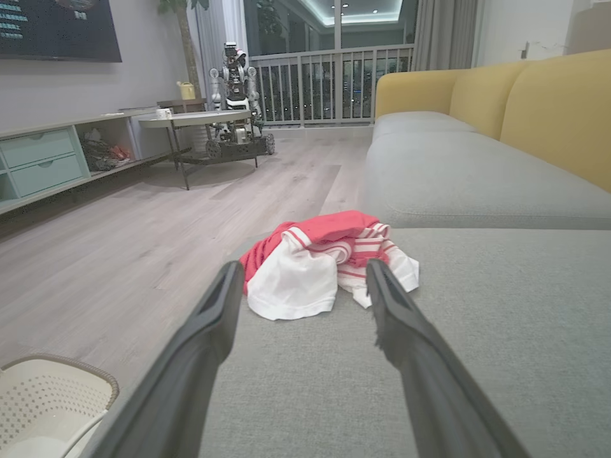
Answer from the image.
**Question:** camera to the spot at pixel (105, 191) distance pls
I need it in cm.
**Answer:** ~218.9 centimetres.

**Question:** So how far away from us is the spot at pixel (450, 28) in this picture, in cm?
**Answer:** ~288.9 centimetres.

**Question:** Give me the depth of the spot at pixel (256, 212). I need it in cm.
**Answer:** ~162.7 centimetres.

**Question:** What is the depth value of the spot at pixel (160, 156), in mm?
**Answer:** ~2444 millimetres.

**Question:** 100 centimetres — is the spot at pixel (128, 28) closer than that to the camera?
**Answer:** No.

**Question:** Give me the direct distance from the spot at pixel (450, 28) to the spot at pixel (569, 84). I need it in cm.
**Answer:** ~249.7 centimetres.

